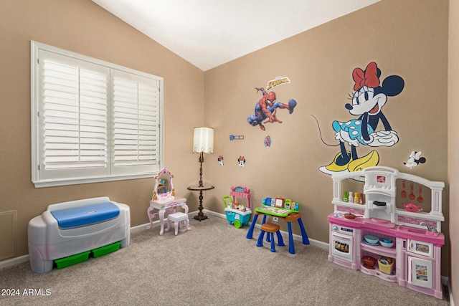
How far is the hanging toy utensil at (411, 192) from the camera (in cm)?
220.2
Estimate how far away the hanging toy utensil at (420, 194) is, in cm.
215.6
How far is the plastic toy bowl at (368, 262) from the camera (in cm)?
222.1
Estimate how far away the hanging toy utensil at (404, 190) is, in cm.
224.2
